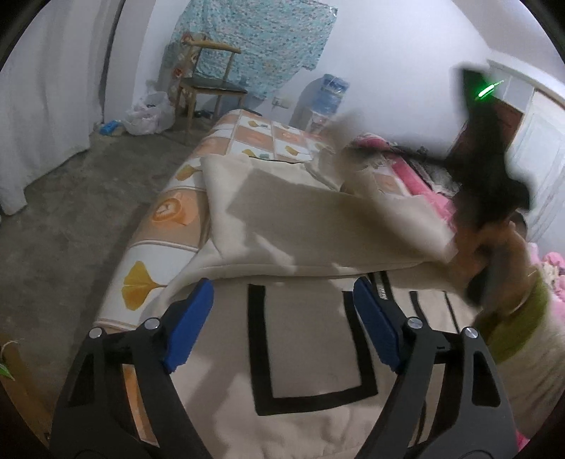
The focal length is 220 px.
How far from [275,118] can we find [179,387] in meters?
2.212

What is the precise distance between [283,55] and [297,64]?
0.533ft

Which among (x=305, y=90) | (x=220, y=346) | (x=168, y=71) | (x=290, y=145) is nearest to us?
(x=220, y=346)

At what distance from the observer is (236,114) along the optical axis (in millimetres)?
571

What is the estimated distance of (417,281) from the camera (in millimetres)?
302

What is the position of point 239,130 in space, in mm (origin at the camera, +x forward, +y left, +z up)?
(484, 107, 230)

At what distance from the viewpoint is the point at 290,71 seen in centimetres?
165.6

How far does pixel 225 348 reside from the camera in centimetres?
15.3

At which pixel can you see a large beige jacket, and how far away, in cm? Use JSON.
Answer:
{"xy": [311, 226], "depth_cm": 29.5}

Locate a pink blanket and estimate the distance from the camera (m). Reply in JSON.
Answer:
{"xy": [410, 177], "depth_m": 0.702}

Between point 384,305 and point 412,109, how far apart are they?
266.2 cm

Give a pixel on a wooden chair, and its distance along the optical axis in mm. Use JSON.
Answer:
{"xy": [211, 81], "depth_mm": 1279}

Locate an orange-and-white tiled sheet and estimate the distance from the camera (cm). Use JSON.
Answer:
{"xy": [184, 211], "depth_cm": 24.5}

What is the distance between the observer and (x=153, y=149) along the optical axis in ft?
3.736

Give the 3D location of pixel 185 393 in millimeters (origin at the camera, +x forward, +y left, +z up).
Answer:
(112, 73, -126)

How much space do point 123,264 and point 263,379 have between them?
0.570ft

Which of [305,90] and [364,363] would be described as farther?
[305,90]

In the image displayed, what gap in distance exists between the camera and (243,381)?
137 mm

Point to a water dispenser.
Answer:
[328,95]

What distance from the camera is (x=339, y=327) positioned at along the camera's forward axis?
0.667ft

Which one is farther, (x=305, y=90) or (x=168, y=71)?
(x=305, y=90)

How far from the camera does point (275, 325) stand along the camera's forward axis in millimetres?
184

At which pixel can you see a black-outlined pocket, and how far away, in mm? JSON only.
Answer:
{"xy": [314, 353], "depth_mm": 174}
